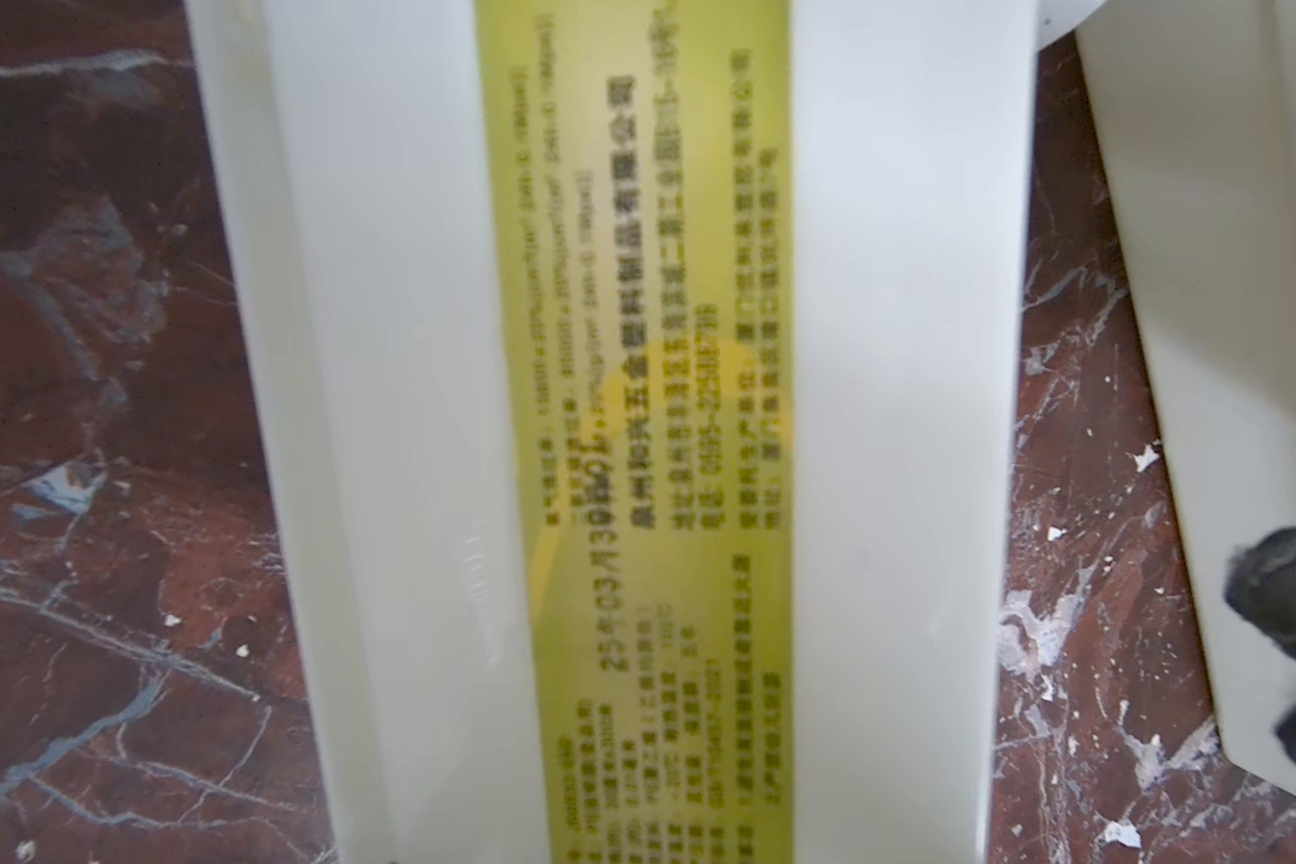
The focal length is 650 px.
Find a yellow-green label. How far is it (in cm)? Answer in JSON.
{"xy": [633, 48], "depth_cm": 6.2}
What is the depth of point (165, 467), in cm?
14.3
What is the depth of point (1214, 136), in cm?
17.4
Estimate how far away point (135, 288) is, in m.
0.136
